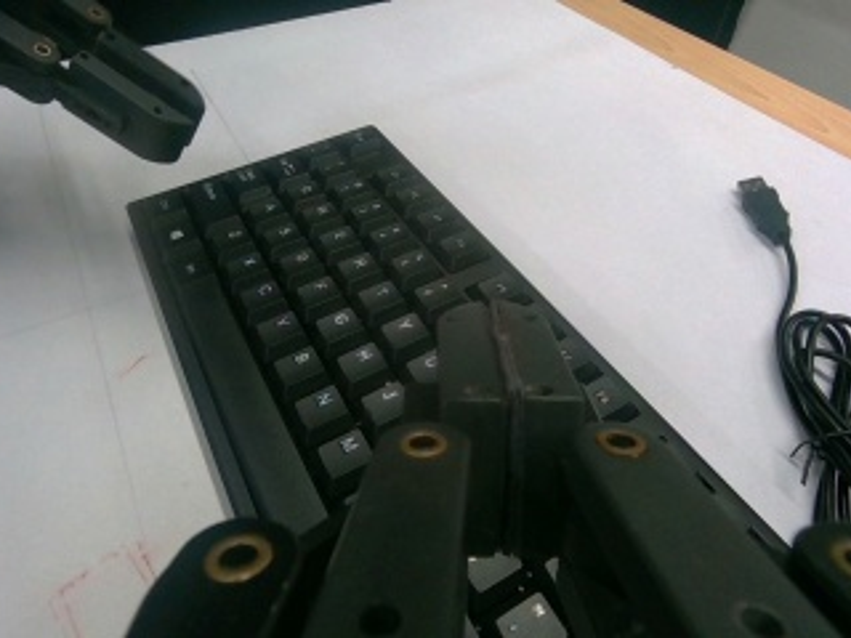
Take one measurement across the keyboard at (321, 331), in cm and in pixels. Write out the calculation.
Real span: about 12.7 cm
Opposite edges: (185, 379), (512, 265)
Apparent span = sqrt((512 - 185)^2 + (379 - 265)^2) = 346 px
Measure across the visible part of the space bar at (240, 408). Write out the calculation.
Real span: about 1.5 cm
Opposite edges: (225, 416), (268, 396)
Apparent span = sqrt((268 - 225)^2 + (416 - 396)^2) = 47 px
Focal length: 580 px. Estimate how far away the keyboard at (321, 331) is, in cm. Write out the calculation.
Distance from the camera = focal length * real span / apparent span = 580 * 12.7 / 346 = 21.3 cm
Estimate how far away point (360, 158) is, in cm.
28.2
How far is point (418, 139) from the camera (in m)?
0.325
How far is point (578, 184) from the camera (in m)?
0.298
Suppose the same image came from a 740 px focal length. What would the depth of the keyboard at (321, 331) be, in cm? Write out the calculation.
Distance from the camera = focal length * real span / apparent span = 740 * 12.7 / 346 = 27.2 cm
